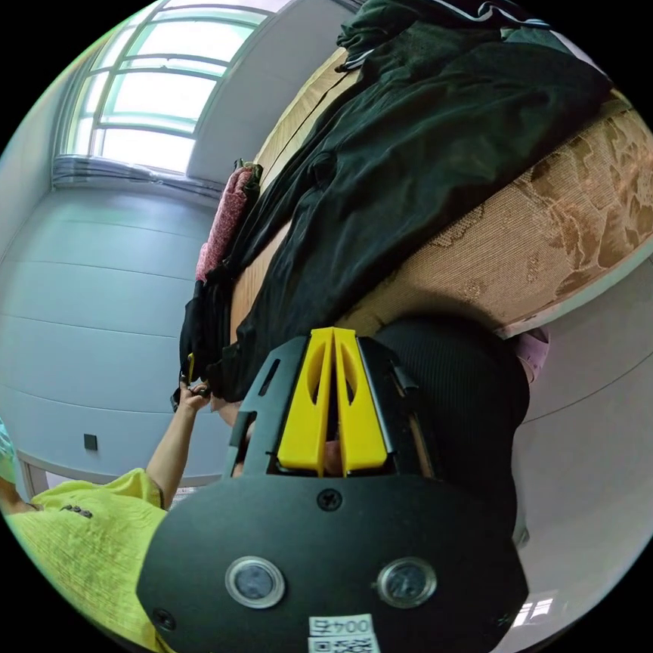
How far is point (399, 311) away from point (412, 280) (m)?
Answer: Around 0.033 meters
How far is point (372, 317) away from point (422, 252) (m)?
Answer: Around 0.081 meters
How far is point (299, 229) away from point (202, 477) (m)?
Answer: Around 1.523 meters
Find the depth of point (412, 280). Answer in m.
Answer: Around 0.170 meters
